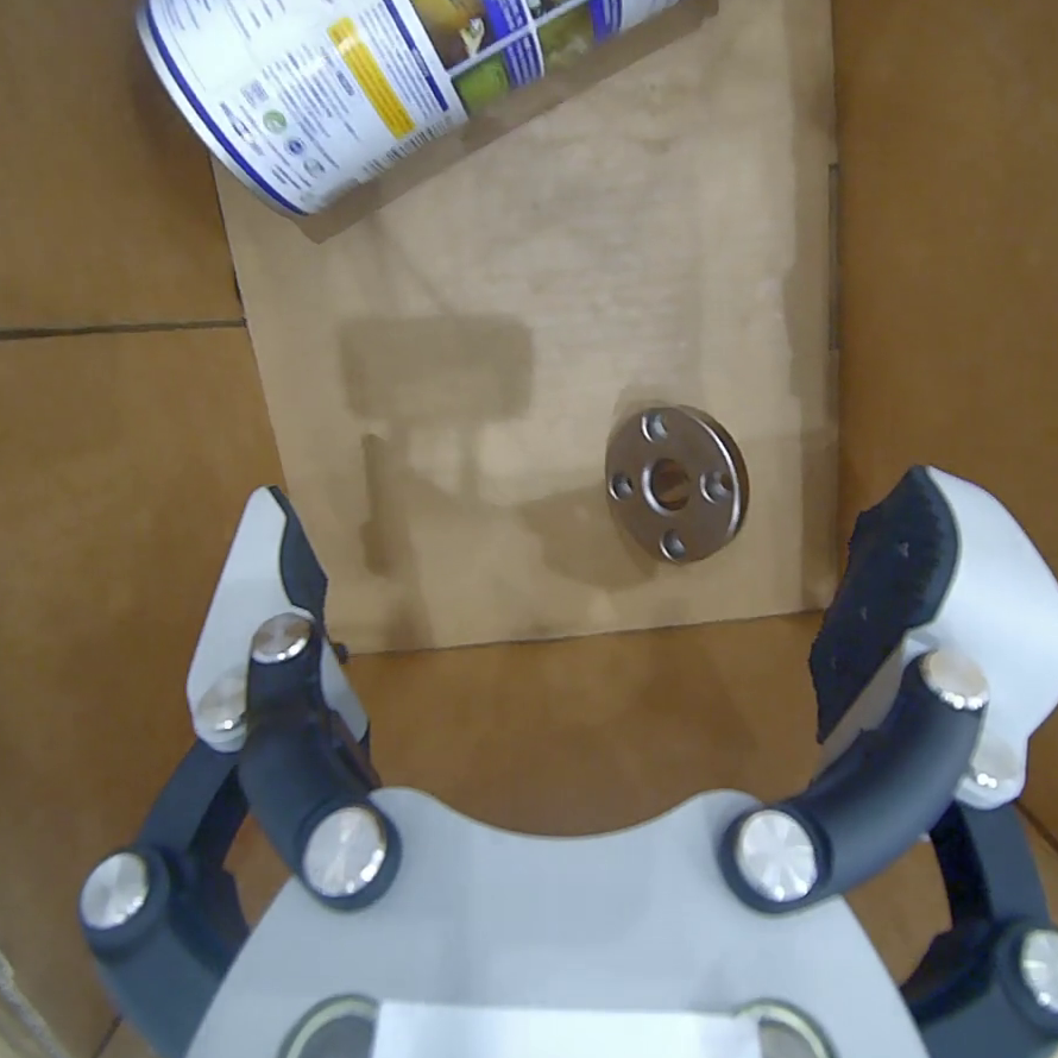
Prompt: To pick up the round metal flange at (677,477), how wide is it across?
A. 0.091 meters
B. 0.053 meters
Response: B. 0.053 meters

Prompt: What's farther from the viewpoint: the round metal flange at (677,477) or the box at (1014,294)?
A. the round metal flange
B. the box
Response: A. the round metal flange

